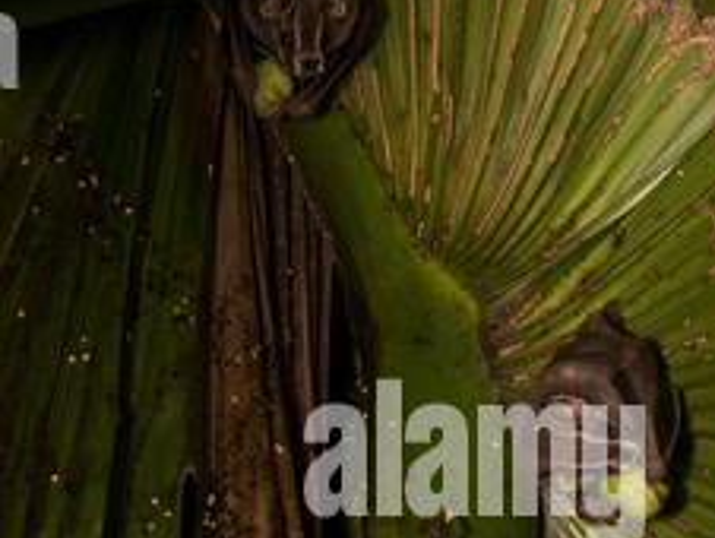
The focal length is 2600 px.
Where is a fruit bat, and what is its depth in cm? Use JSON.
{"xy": [615, 387], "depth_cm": 82.2}
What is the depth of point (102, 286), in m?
0.834
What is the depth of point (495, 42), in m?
0.878
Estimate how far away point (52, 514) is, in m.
0.797
